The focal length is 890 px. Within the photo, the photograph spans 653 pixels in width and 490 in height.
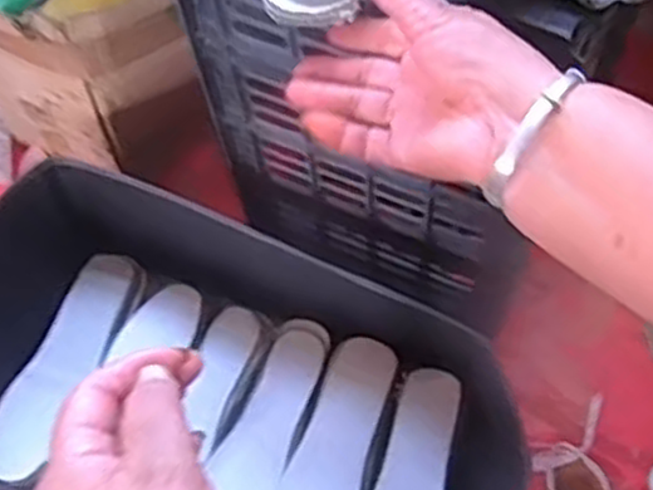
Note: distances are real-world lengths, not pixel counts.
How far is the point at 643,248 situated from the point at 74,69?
1.907 ft

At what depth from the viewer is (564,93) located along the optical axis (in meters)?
0.37

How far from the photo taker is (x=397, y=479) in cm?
77.7

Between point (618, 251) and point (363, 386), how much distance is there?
48.7 cm

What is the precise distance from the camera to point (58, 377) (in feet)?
2.87

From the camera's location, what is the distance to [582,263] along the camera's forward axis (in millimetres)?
375

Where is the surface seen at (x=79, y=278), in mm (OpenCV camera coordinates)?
(-247, 34, 905)

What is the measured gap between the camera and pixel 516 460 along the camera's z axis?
65.5 cm

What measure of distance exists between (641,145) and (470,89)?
0.253ft

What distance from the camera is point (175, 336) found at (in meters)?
0.86

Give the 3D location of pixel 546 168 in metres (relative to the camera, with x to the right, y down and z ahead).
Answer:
(0.091, -0.031, 0.368)

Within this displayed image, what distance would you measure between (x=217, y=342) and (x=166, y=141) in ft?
0.70

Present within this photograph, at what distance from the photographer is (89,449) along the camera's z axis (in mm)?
327

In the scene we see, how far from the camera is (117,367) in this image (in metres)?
0.36

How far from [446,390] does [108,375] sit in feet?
1.60

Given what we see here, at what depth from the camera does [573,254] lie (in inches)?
14.82

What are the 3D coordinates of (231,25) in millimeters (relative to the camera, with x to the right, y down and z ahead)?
(-65, -150, 617)
